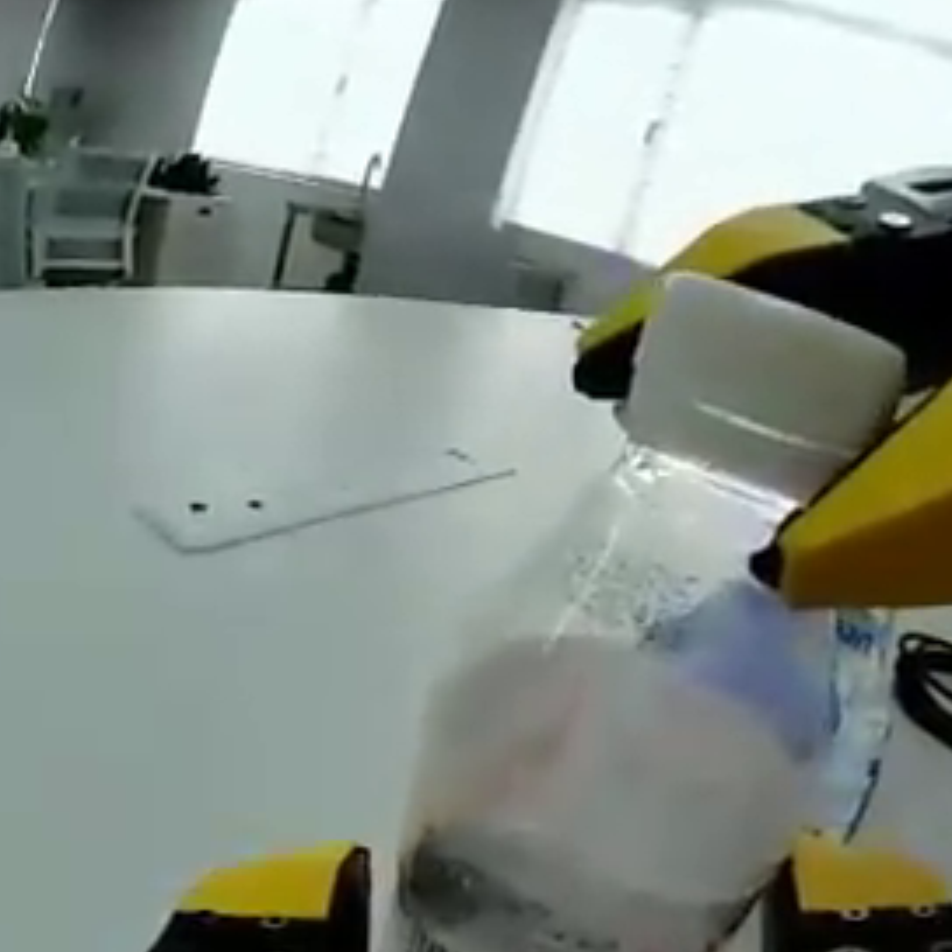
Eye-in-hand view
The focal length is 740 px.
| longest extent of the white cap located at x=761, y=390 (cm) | 2.8 |
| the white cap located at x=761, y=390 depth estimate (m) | 0.078 |
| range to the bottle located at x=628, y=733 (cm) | 7.8 |
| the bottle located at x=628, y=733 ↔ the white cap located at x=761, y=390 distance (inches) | 1.6 |
